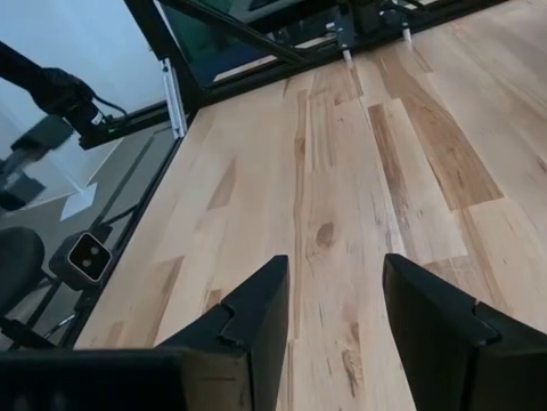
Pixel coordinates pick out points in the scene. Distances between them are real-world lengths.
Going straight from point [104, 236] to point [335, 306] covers 30 centimeters.
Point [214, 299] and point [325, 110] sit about 32 centimeters from each other.
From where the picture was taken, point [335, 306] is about 28 centimeters away.
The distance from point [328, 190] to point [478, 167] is 15 centimeters.
